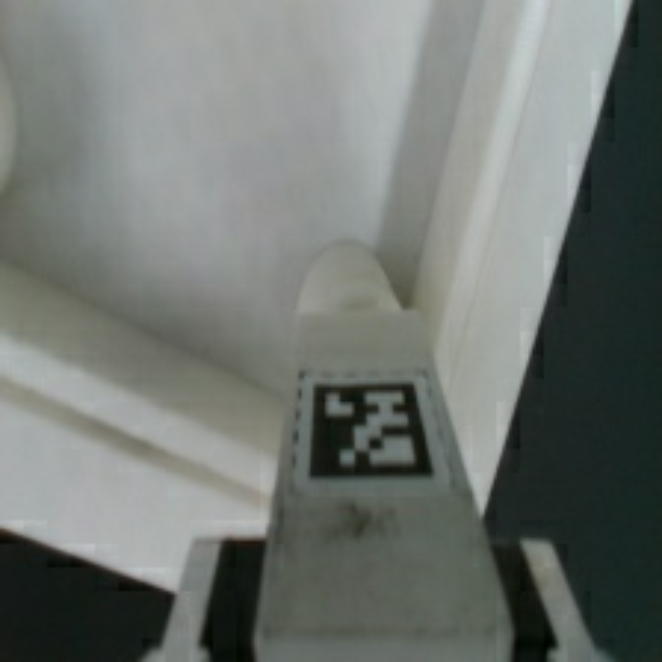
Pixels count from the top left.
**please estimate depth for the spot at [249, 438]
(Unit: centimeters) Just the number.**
13.2

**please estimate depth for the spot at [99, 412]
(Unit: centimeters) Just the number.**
12.2

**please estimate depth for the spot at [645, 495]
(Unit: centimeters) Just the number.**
18.7

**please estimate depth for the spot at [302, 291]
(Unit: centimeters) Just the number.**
14.6

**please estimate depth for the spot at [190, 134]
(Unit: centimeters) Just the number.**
13.6

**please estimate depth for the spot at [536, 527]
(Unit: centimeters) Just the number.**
18.2

